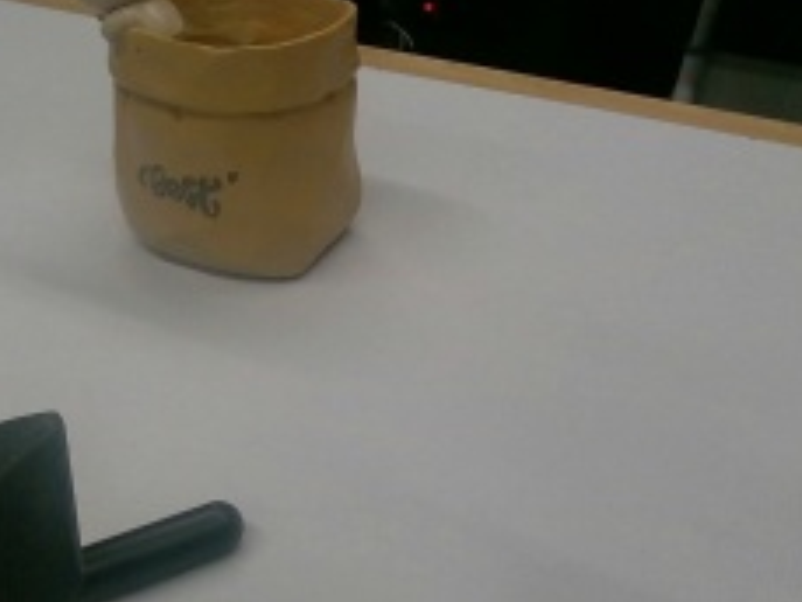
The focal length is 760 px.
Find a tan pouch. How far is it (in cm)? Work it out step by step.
Pixel: (236, 166)
Edge pixels: (115, 136), (350, 129)
Span in the image = sqrt((350 - 115)^2 + (136 - 129)^2) = 235 px
Actual span: about 7.5 cm
Depth = focal length * actual span / span in the image = 760 * 7.5 / 235 = 24.3 cm
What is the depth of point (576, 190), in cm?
31.6
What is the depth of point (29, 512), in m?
0.076
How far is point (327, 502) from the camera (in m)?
0.185
